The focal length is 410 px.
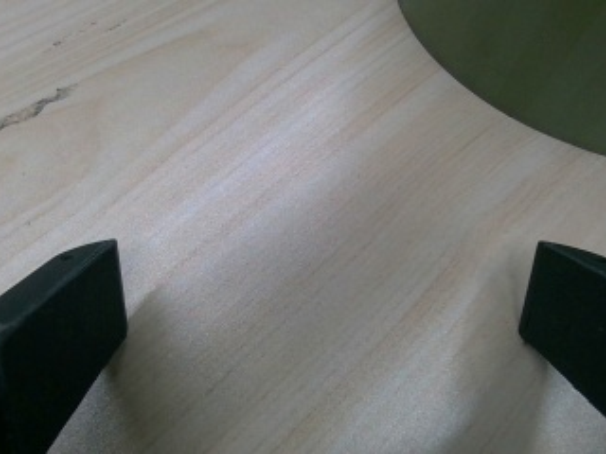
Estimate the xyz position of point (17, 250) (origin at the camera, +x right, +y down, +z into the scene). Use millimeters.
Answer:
(-74, 6, 103)

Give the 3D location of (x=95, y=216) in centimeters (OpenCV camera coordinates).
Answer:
(-5.6, -0.3, 10.9)

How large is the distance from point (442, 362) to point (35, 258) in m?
0.10

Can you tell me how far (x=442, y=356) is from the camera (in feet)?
0.32

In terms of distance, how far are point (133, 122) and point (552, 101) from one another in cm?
12.2

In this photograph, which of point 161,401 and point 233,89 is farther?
point 233,89

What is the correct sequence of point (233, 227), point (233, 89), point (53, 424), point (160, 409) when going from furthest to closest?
point (233, 89) → point (233, 227) → point (160, 409) → point (53, 424)

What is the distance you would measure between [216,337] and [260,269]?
0.065 feet

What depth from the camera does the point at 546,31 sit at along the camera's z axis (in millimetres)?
105

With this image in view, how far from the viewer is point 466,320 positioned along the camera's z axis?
3.96 inches

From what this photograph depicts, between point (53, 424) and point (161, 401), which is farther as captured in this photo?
point (161, 401)

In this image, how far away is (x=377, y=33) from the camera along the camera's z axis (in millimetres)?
145

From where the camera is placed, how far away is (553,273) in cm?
8.1

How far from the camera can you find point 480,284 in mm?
105

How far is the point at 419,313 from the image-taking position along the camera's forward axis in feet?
0.33

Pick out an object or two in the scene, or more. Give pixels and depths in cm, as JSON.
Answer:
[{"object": "green bin", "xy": [569, 78], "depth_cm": 11.0}]

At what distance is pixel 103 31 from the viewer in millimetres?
141

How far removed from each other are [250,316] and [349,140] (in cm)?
5.9
